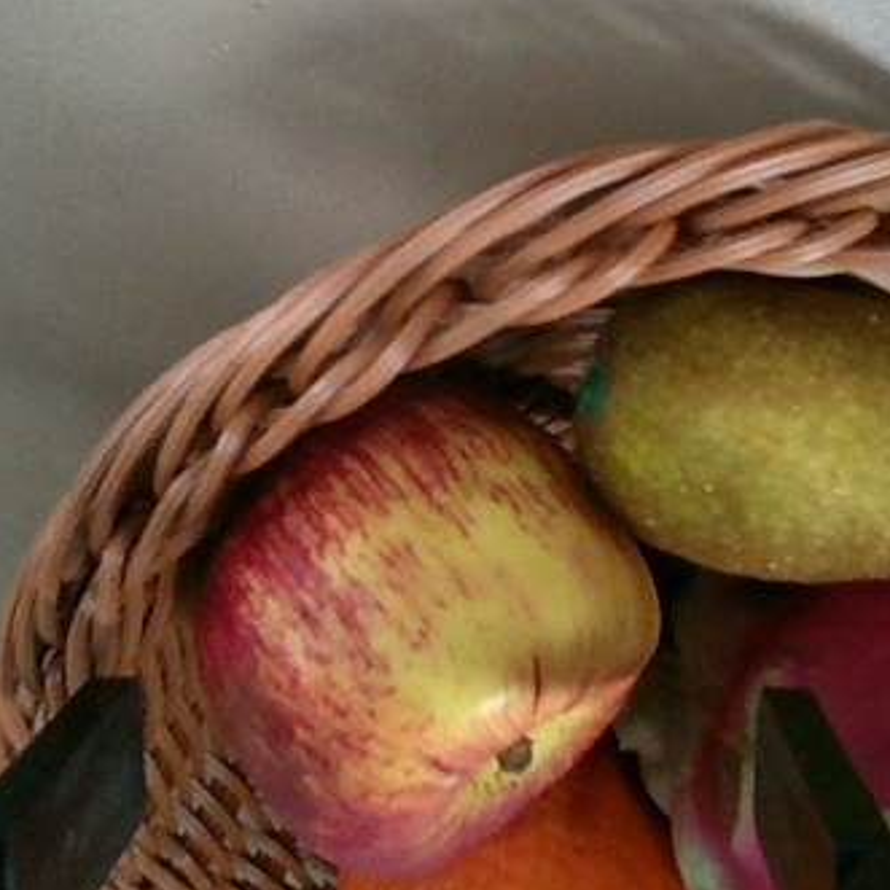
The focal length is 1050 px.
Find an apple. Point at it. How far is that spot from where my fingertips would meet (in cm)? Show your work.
Where the fingertips would meet: pixel (451, 747), depth ≈ 16.4 cm
Apple: pixel (428, 617), depth ≈ 13.7 cm
Ahead = object depth - fingertip depth = 13.7 - 16.4 = -2.7 cm
Right of the fingertips ≈ -0.1 cm
Down from the fingertips ≈ -2.7 cm
Distance = √(ahead² + right² + down²) = √((-2.7)² + (-0.1)² + (-2.7)²) = 3.8 cm
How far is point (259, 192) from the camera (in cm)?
18.7
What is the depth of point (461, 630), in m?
0.138
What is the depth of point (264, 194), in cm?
18.7
